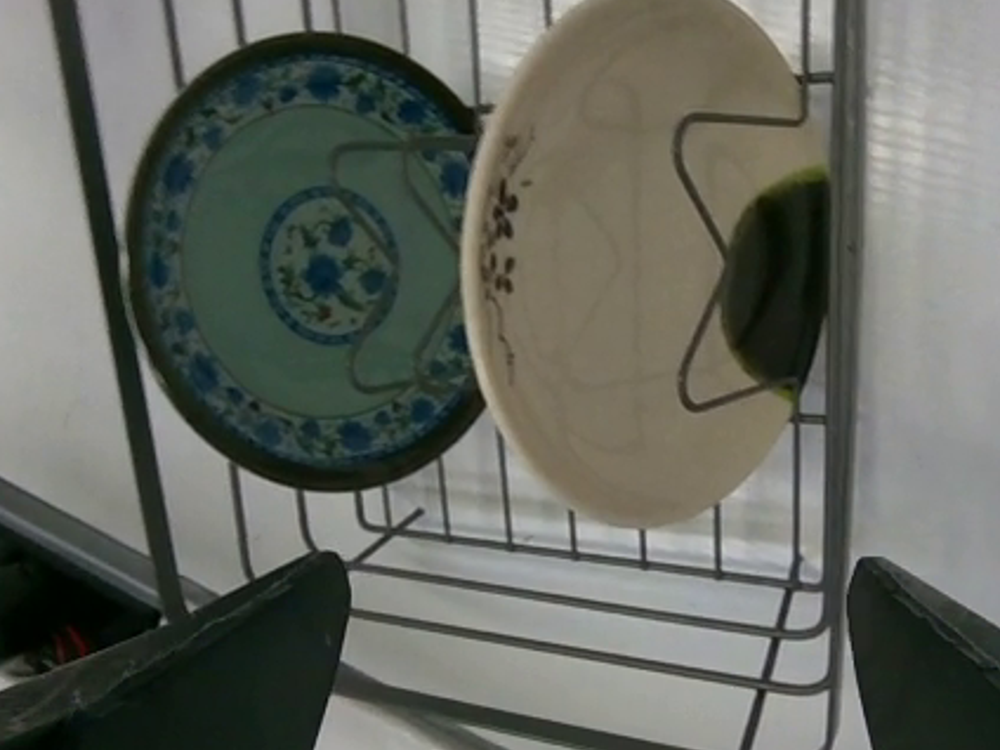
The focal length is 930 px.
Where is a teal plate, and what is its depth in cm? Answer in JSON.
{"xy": [295, 303], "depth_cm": 30.7}
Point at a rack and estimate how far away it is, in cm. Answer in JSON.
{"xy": [449, 543], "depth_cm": 41.9}
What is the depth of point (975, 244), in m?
0.296
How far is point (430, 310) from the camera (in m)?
0.338
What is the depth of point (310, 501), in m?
0.448
